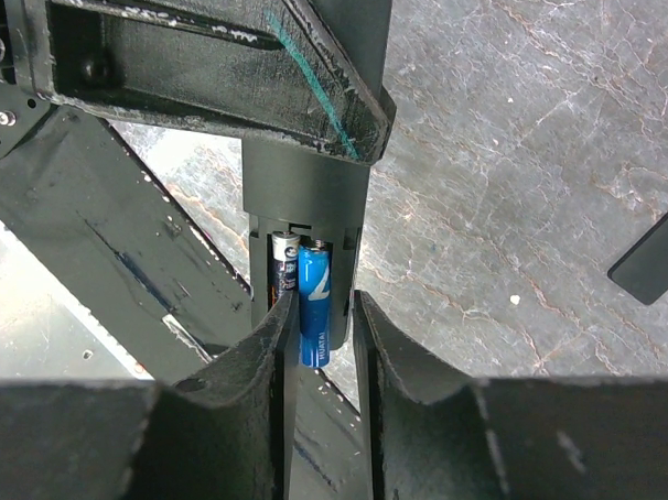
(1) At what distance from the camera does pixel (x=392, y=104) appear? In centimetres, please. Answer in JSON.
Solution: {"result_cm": 12.1}
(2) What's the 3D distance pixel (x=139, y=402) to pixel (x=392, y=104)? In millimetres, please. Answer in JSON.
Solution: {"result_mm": 107}
